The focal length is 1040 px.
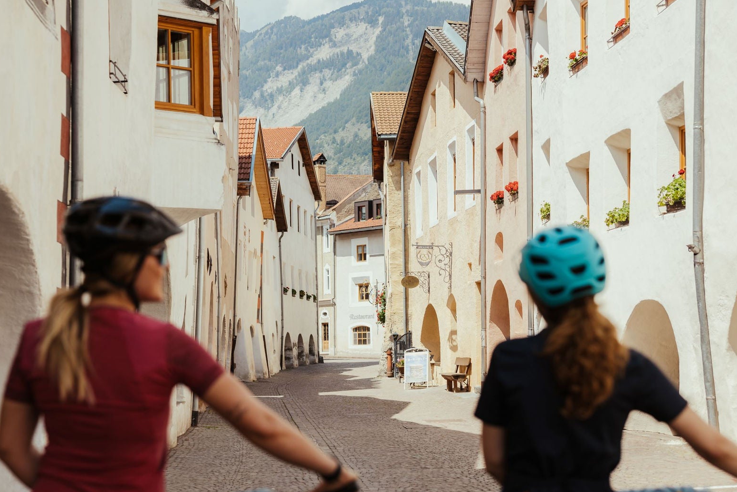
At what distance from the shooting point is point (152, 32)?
12.9 m

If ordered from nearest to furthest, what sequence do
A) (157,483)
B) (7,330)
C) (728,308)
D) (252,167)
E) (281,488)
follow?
(157,483)
(7,330)
(281,488)
(728,308)
(252,167)

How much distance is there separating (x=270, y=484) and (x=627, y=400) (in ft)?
27.5

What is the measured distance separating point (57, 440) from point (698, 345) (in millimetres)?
12080

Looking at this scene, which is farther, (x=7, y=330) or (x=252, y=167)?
(x=252, y=167)

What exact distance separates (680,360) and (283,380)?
22.0 m

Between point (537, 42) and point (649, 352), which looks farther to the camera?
point (537, 42)

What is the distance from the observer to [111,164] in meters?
10.6

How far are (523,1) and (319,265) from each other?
46.4 metres

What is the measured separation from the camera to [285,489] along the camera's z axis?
10081 millimetres

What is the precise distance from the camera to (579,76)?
17.7m

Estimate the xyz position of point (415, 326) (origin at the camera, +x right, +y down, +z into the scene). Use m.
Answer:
(1.50, 2.60, 33.49)

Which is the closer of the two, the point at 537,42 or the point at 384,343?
the point at 537,42

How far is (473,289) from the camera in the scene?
25870 millimetres

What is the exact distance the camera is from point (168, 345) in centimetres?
231

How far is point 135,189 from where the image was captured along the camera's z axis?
11.9 metres

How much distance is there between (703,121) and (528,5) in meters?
8.63

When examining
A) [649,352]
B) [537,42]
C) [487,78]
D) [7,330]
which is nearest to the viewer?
[7,330]

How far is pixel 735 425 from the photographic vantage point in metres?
12.4

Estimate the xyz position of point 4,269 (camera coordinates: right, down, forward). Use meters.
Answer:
(-2.73, 0.17, 7.74)

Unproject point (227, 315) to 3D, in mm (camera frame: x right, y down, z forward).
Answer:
(-3936, 1948, 28886)

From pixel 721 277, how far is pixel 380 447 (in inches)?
193

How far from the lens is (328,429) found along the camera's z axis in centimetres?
1650
